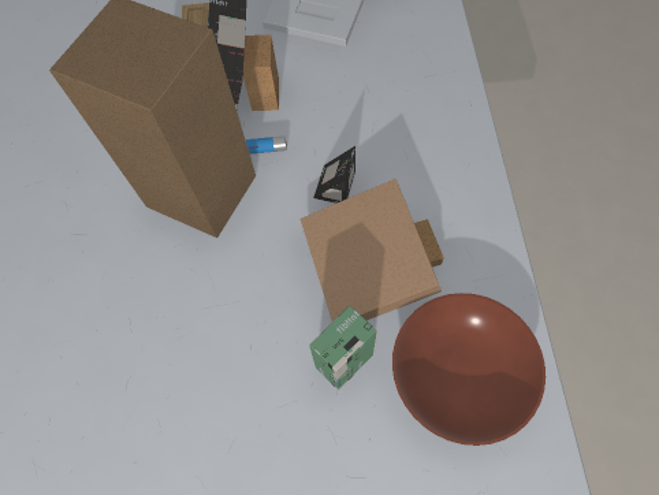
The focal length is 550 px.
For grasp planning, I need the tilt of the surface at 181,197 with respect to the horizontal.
90 deg.

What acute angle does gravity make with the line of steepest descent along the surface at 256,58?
90 deg.

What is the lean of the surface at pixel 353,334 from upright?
90 deg.

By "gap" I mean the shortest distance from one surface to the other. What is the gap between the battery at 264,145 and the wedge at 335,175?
2.0in.

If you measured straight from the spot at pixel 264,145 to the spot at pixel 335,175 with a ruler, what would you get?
4.2in.

